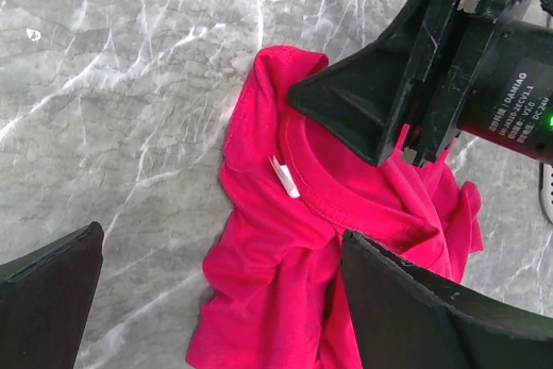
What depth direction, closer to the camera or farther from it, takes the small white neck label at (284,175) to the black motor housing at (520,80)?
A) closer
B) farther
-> A) closer
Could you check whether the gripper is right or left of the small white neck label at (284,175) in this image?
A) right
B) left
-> B) left
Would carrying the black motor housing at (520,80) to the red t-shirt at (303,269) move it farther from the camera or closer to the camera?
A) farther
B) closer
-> A) farther
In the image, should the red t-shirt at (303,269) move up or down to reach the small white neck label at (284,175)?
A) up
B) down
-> A) up
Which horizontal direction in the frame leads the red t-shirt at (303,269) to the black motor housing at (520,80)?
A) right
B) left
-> A) right
